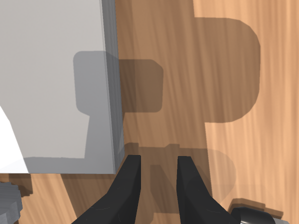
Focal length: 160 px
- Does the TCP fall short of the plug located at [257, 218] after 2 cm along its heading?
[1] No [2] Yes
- [1]
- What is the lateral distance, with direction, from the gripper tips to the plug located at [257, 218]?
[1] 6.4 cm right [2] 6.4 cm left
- [1]
